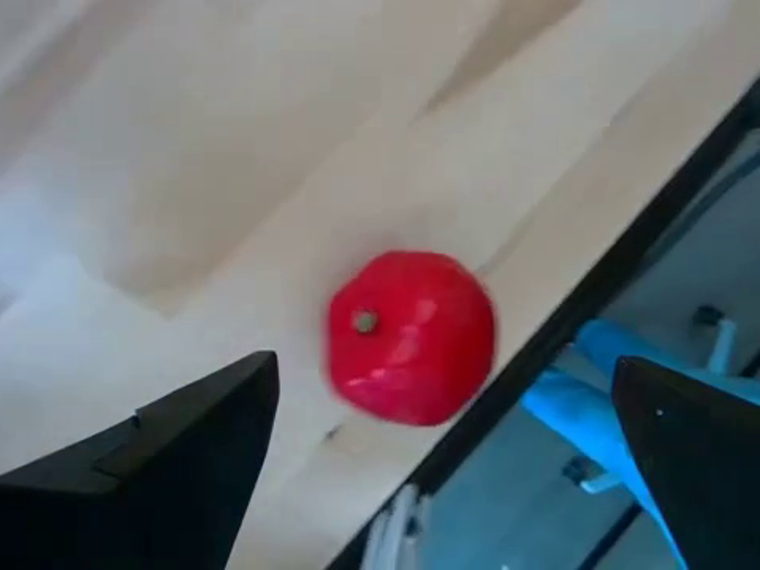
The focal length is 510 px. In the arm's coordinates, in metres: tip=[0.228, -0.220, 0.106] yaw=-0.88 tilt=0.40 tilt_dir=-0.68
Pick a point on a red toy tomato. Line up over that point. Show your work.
Red toy tomato: at (412, 315)
Going straight down, the gripper lands at: (339, 277)
Gap right in the image ≈ 0.016 m
Gap up in the image ≈ -0.006 m
Image right, in the arm's axes = (cos(yaw), sin(yaw)) = (cos(-0.88), sin(-0.88)) = (0.637, -0.771)
Image up, in the arm's axes = (-sin(yaw), cos(yaw)) = (0.771, 0.637)
Move = gap right * image right + gap up * image up = 0.016 * (0.637, -0.771) + (-0.006) * (0.771, 0.637) = (0.006, -0.016) m
Goal = tip + move = (0.228, -0.220) + (0.006, -0.016) = (0.234, -0.236) m
Distance to move = sqrt(0.006^2 + (-0.016)^2) = 0.017 m
Lined up before the move (within 0.02 m)? 0.017 < 0.02, so yes
